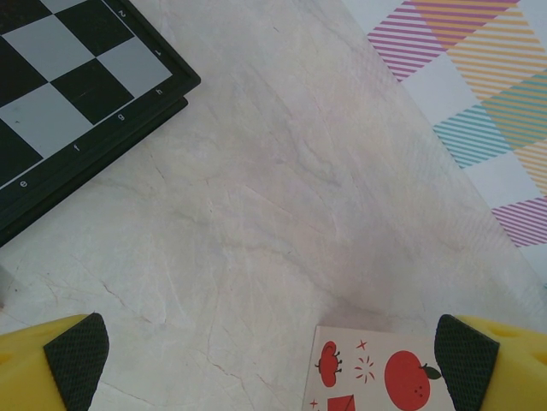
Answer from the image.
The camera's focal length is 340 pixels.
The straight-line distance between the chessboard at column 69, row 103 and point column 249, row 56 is 21.4 cm.
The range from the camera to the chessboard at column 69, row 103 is 23.1 cm.
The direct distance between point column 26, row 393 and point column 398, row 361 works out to 24.1 cm.
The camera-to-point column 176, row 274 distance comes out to 27.9 cm.
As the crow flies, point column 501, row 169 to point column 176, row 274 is 50.2 cm.
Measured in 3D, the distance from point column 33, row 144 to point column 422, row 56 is 48.6 cm.
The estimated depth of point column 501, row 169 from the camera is 50.7 cm.
